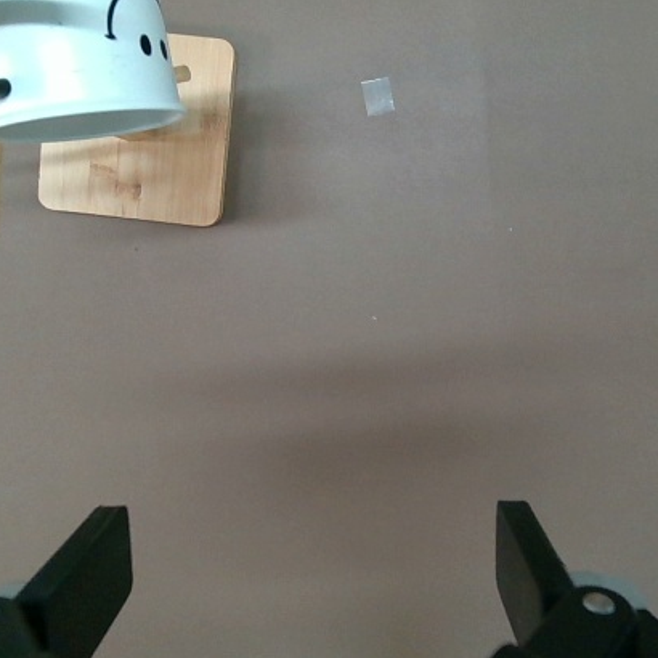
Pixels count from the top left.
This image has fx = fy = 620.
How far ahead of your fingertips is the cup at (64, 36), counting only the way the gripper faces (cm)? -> 10.7 centimetres from the fingertips.
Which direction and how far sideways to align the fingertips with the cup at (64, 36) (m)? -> Maybe 0.111 metres left.
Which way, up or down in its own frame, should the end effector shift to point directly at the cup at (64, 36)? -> It's up.
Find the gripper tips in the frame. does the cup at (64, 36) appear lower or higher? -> In the frame, the cup at (64, 36) appears higher than the gripper tips.
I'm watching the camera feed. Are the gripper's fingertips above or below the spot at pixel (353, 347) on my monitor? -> The gripper's fingertips appear below the spot at pixel (353, 347) in the photo.
